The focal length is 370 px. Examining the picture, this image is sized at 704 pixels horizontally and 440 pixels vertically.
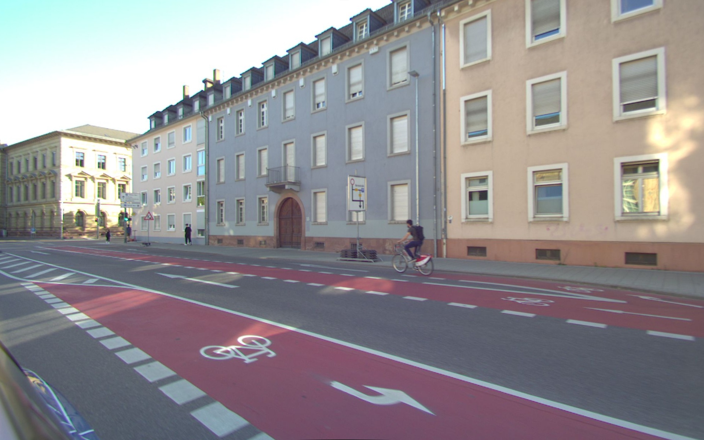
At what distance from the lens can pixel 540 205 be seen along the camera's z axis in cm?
1449

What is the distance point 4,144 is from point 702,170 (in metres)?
95.3

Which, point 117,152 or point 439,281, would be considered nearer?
point 439,281

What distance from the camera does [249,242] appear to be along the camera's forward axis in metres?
27.2

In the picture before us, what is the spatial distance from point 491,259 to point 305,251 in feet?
37.4

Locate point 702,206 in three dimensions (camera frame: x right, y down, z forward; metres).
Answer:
(10.96, -0.37, 11.26)

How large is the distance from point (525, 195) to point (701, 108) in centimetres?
560

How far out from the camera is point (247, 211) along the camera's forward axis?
2747cm

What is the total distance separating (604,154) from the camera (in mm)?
12897

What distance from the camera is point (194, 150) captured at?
3297cm

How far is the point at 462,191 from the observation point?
16403mm

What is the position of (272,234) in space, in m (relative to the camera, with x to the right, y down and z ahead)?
(-5.10, 1.07, 25.35)

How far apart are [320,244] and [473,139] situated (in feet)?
35.5

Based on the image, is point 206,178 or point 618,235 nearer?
point 618,235

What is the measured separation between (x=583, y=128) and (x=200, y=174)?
96.7 ft

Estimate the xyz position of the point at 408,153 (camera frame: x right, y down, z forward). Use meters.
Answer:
(3.09, -3.14, 18.21)

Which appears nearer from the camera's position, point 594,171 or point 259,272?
point 259,272

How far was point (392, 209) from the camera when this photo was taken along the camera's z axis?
1896 cm

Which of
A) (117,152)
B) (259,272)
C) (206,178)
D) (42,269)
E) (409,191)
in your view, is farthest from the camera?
(117,152)

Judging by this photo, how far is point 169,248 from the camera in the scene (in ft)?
94.6

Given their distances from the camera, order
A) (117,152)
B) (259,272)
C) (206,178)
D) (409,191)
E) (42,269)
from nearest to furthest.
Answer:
1. (259,272)
2. (42,269)
3. (409,191)
4. (206,178)
5. (117,152)

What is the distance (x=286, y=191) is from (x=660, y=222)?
749 inches

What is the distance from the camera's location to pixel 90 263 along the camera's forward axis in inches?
616
